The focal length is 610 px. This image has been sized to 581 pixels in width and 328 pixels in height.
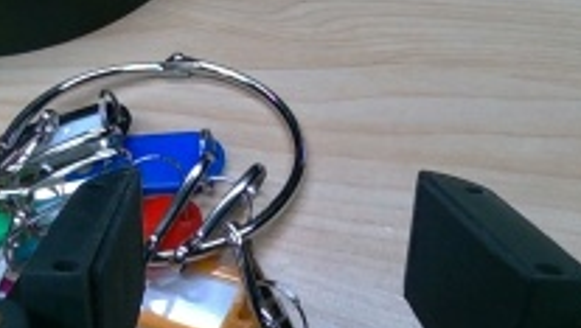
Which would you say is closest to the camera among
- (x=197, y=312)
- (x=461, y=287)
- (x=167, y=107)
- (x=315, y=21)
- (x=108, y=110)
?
(x=461, y=287)

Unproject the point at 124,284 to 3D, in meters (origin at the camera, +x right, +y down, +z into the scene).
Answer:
(-0.024, 0.018, 0.086)

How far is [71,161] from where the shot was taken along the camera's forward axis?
0.163 meters

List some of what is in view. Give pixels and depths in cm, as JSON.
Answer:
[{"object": "table", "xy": [545, 29], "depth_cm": 21.6}]

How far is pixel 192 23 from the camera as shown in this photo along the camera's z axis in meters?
0.226

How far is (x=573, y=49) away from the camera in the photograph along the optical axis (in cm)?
20.9

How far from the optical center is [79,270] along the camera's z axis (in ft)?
0.232

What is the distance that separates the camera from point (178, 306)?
142 mm

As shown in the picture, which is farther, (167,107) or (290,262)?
(167,107)

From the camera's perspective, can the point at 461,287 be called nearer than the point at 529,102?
Yes

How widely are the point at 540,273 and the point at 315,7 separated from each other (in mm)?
173

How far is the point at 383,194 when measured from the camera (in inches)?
6.68

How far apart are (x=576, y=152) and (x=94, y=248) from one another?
0.480ft

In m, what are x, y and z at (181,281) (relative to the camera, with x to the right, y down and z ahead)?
(-0.027, 0.029, 0.146)

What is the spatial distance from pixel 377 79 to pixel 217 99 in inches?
2.04

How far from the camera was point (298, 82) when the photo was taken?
0.202 m

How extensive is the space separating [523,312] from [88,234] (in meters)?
0.056

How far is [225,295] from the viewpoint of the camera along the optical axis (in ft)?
0.471
